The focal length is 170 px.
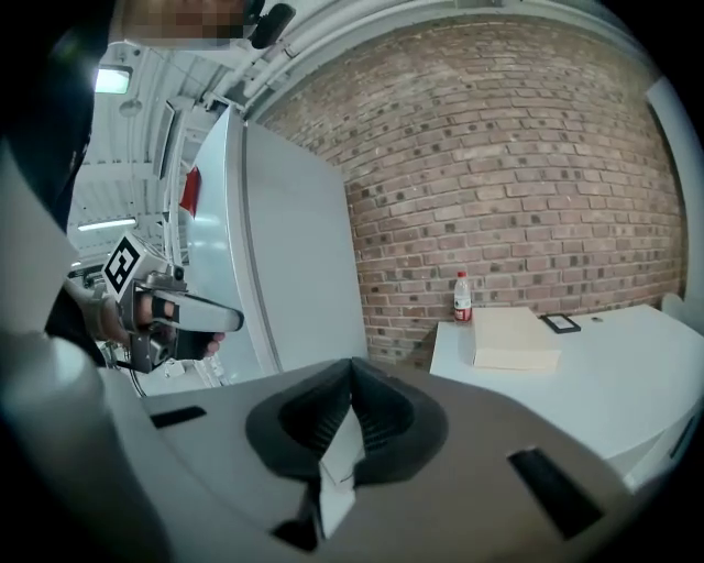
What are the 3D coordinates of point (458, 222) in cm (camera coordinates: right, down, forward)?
(44.0, -23.7, 60.3)

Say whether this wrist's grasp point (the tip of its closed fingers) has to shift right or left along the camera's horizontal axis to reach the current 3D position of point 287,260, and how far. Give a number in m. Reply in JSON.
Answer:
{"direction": "left", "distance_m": 0.171}

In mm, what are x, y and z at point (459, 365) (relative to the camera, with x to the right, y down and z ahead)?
(319, 255, 414)

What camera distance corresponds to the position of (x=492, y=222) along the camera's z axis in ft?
1.748

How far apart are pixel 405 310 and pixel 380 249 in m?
0.327

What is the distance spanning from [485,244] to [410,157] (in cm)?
49.7

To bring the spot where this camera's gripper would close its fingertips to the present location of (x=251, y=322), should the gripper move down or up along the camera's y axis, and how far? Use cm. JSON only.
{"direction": "down", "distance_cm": 4.2}

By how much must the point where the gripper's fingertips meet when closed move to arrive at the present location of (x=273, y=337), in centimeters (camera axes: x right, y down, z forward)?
(-19.3, 9.2, 28.3)

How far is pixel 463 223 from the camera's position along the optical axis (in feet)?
1.943

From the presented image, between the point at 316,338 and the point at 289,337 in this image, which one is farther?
the point at 316,338

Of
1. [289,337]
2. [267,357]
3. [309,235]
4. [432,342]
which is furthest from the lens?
[432,342]

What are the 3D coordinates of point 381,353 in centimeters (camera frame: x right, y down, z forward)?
(16.9, 42.4, 90.6)

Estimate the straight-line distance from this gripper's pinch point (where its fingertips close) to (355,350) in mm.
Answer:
704

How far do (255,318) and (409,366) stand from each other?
0.821 m

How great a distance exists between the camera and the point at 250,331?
0.328m

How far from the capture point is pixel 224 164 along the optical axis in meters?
0.274

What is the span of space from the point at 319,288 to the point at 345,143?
0.798 meters

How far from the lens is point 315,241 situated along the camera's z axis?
55.2 cm

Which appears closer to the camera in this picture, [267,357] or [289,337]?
[267,357]

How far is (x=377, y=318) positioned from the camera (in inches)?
34.50

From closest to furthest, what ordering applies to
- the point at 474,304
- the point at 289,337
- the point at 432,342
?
the point at 289,337
the point at 474,304
the point at 432,342

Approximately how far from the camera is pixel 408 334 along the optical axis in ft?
2.640

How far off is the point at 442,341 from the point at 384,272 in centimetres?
40.9

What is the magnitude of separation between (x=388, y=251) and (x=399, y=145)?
0.510 m

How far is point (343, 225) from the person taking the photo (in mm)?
724

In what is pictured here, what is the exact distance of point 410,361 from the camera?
32.31 inches

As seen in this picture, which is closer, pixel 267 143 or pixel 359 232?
pixel 267 143
